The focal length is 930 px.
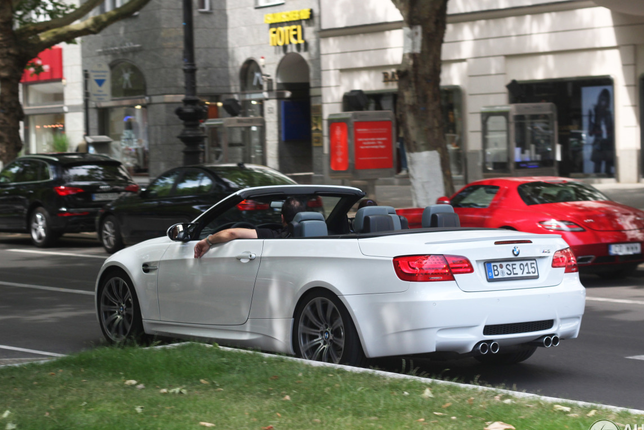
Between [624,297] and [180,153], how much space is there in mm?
24568

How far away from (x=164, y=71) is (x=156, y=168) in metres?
3.48

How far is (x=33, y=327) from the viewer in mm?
9029

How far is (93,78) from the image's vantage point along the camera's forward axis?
92.6 feet

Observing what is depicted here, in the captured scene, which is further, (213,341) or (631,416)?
(213,341)

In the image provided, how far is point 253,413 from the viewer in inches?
192

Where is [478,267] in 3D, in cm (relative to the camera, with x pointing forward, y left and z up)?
(603, -101, -34)

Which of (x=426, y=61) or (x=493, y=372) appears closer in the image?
(x=493, y=372)

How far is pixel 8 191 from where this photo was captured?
18069mm

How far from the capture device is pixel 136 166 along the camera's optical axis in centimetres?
3476

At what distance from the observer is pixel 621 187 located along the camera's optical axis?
23.6 m

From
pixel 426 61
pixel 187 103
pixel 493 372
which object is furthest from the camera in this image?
pixel 187 103

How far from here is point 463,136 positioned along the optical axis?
90.3ft

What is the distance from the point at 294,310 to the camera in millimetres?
6478

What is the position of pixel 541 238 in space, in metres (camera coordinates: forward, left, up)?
(6.47, -1.52, -0.16)

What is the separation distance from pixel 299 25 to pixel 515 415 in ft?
90.5

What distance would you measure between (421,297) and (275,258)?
50.0 inches

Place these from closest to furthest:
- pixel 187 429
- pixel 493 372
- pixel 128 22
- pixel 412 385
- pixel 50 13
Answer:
pixel 187 429, pixel 412 385, pixel 493 372, pixel 50 13, pixel 128 22

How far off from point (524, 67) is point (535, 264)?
20.7m

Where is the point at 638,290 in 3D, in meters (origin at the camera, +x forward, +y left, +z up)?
(11.34, -3.83, -0.91)

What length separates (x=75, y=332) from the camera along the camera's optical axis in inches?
343

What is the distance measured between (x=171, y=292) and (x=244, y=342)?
0.90 meters
